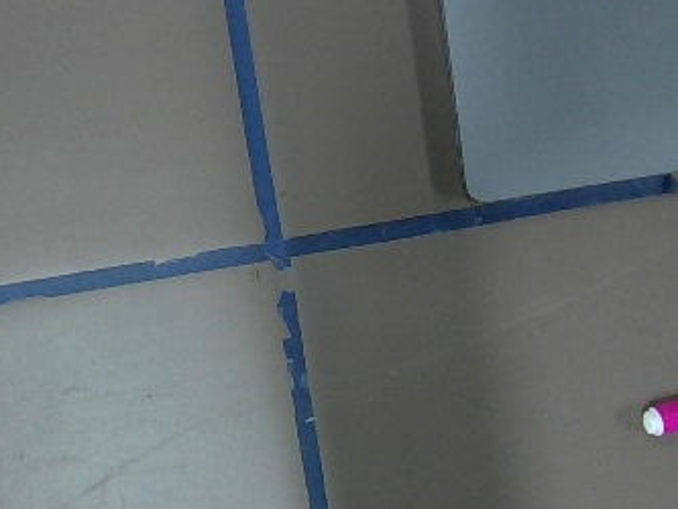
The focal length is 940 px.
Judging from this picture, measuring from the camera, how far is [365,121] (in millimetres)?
488

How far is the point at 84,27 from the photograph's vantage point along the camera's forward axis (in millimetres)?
472

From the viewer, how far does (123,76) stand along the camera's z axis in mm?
475

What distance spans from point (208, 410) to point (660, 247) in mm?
248

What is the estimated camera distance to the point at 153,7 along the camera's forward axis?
18.68 inches

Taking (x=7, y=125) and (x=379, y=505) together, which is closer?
(x=7, y=125)

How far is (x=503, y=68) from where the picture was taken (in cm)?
48.5

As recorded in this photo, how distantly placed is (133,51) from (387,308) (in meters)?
0.183

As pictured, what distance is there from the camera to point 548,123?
1.603 feet

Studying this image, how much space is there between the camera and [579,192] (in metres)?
0.500

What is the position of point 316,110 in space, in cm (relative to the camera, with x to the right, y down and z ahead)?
(-1.2, -7.2, 48.5)

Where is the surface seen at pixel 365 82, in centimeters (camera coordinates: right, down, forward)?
(1.3, -8.6, 48.7)

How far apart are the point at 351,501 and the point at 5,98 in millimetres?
276

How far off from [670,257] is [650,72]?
94 millimetres

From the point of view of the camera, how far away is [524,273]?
500 millimetres

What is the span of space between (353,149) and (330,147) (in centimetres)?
1.1

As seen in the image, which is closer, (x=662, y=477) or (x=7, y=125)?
(x=7, y=125)

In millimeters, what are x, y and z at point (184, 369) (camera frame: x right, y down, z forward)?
(-81, 60, 487)

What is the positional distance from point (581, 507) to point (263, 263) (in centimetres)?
21.5

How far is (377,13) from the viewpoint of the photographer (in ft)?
1.592
